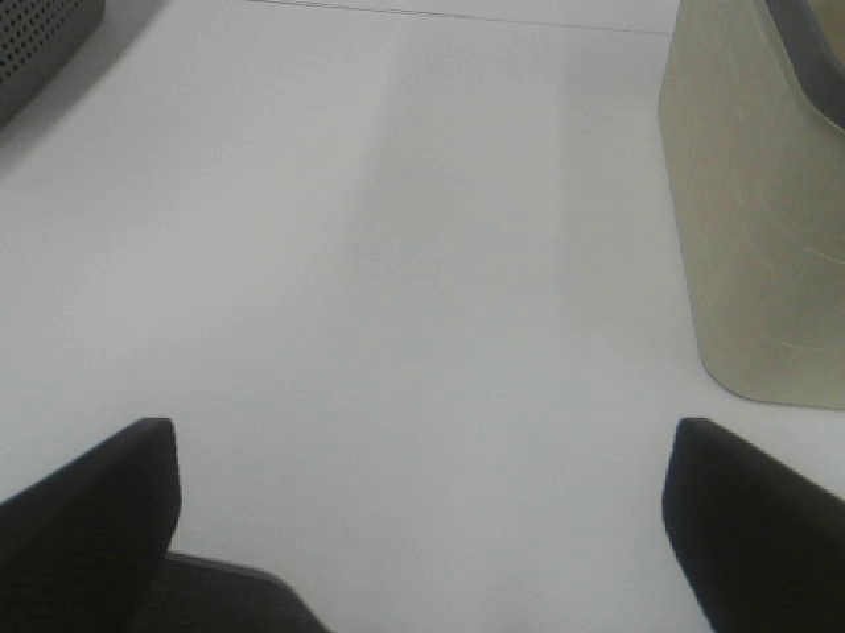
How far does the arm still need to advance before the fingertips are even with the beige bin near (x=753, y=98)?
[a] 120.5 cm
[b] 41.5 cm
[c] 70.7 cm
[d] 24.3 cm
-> [d]
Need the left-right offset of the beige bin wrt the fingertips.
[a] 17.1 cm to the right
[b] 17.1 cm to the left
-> [a]
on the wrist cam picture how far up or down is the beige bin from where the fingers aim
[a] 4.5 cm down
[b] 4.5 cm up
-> [b]
